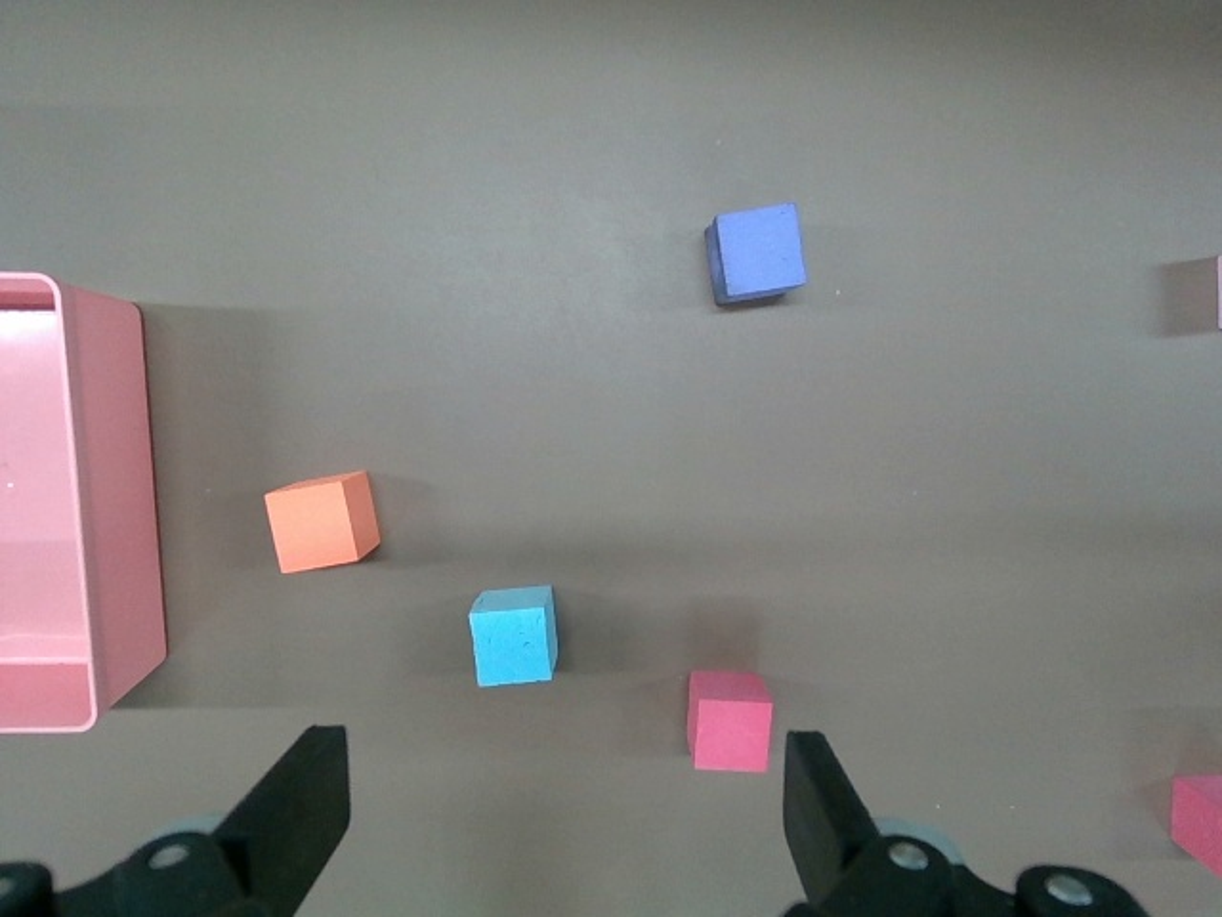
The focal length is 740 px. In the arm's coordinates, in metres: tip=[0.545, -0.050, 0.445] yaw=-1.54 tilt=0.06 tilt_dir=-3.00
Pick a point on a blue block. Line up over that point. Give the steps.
Blue block: pixel (510, 619)
Spot straight below the gripper: (600, 459)
Offset right in the image ≈ -0.070 m
Offset up in the image ≈ -0.113 m
Image right, in the arm's axes = (cos(yaw), sin(yaw)) = (cos(-1.54), sin(-1.54)) = (0.031, -1.000)
Image up, in the arm's axes = (-sin(yaw), cos(yaw)) = (1.000, 0.031)
Move = offset right · image right + offset up · image up = -0.070 · (0.031, -1.000) + (-0.113) · (1.000, 0.031) = (-0.115, 0.066) m
Goal = tip + move = (0.545, -0.050) + (-0.115, 0.066) = (0.430, 0.016) m
Distance to move = √((-0.115)² + 0.066²) = 0.133 m
Lined up before moving (within 0.02 m)? 0.133 ≥ 0.02, so no
